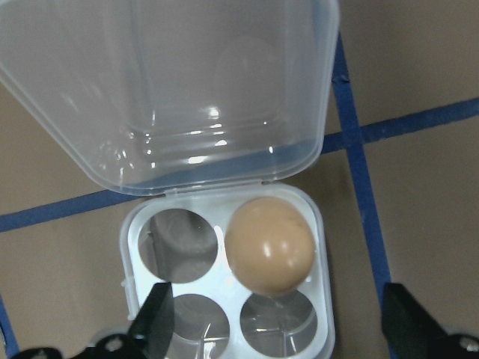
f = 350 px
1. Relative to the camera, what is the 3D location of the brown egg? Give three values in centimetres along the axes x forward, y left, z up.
(15.1, -1.1, -2.6)
